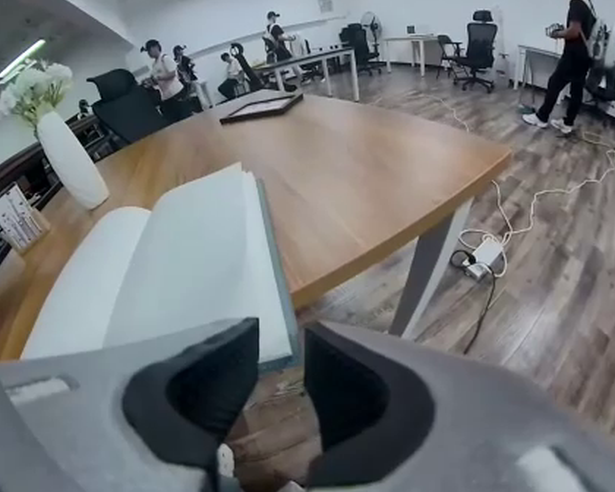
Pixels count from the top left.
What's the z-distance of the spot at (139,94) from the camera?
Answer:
Roughly 0.927 metres.
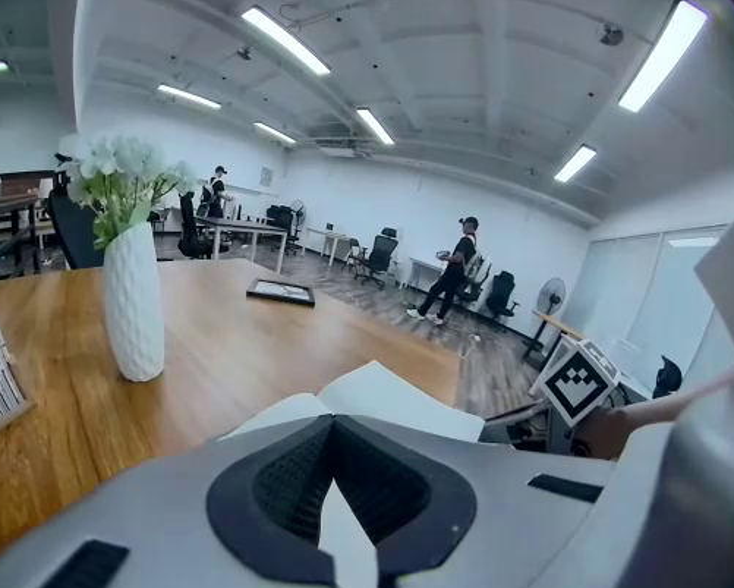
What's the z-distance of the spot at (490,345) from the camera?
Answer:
Roughly 3.472 metres.
